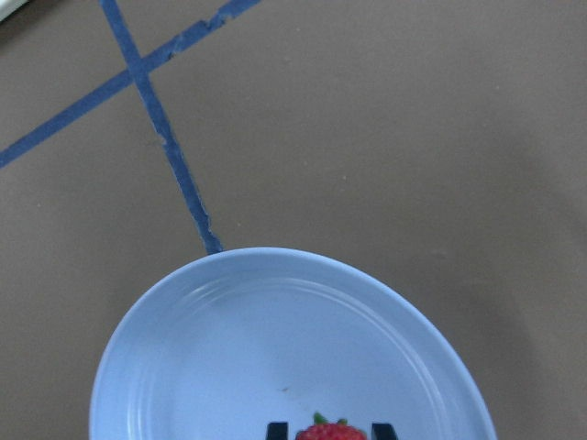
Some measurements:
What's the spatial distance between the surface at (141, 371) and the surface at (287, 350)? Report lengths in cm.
Around 8.3 cm.

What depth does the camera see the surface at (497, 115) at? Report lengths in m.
Around 0.197 m.

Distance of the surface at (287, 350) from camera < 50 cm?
Yes.

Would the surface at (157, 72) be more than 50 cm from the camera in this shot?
No.

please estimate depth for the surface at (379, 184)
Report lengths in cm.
Around 21.1 cm.

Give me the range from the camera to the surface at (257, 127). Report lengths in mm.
Around 228 mm.

